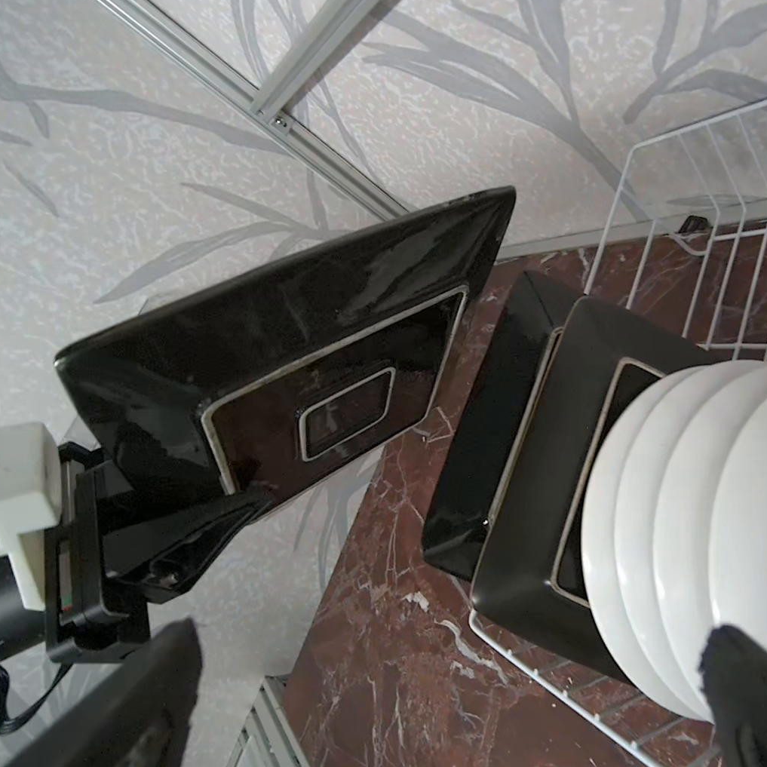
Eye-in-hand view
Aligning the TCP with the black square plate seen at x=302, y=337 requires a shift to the left.
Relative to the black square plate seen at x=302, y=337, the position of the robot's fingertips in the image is lower.
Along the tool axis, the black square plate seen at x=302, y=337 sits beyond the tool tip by 13 centimetres.
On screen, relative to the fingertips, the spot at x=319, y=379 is higher.
